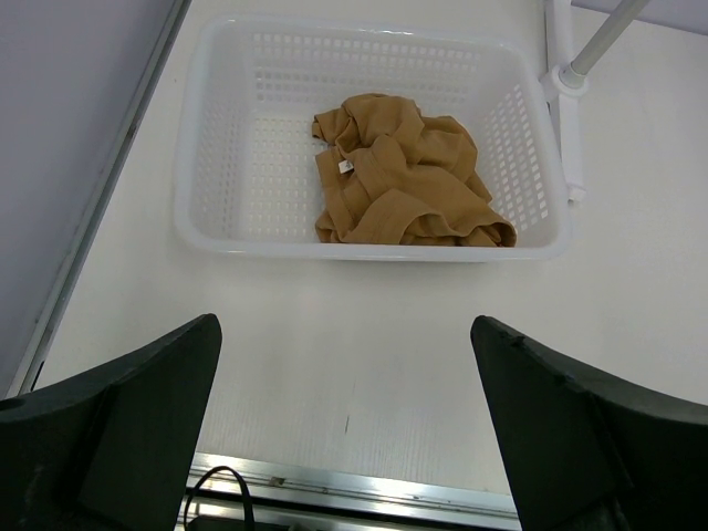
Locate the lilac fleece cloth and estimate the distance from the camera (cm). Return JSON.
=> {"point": null, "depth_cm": null}
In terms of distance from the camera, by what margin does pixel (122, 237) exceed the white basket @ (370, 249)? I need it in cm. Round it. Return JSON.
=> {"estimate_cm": 8}
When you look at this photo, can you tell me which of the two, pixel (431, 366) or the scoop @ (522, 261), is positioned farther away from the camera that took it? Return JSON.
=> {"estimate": null}
